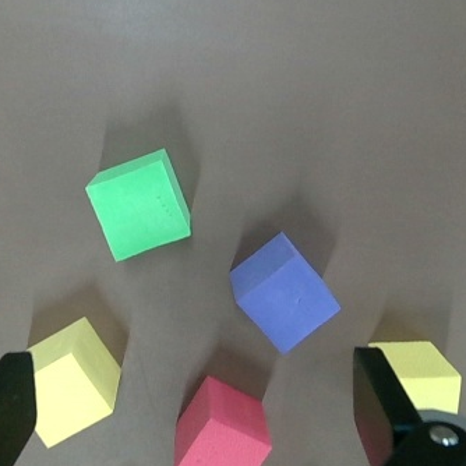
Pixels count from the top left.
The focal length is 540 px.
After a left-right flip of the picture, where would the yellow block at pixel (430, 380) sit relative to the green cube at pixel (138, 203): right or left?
left
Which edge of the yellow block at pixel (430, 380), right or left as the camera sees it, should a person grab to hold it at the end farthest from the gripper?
right
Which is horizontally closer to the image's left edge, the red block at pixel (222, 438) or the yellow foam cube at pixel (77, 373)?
the yellow foam cube
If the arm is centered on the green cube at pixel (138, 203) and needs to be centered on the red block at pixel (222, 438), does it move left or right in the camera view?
right
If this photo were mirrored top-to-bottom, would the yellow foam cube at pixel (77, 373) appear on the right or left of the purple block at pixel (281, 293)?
left
